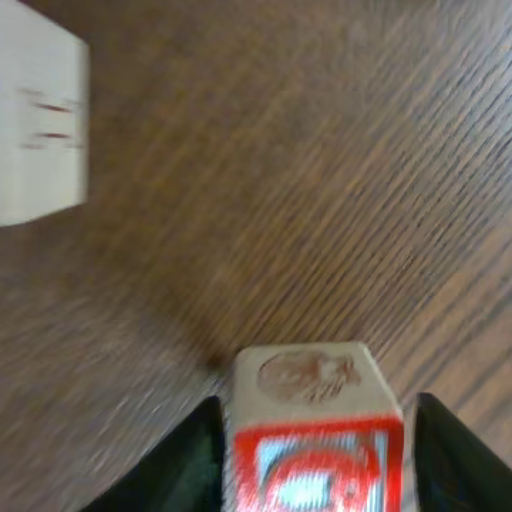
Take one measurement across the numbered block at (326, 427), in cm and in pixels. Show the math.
Actual size ≈ 3.0 cm
Edge pixels: (231, 427), (403, 427)
Size in pixels = 403 - 231 = 172 px
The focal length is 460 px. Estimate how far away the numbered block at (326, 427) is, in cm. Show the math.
Distance from the camera = focal length · actual size / size in pixels = 460 · 3.0 / 172 = 8.0 cm
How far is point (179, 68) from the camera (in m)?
0.09
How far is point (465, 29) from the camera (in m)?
0.10
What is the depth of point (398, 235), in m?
0.11
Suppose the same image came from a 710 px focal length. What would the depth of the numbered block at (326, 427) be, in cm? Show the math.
Distance from the camera = focal length · actual size / size in pixels = 710 · 3.0 / 172 = 12.4 cm
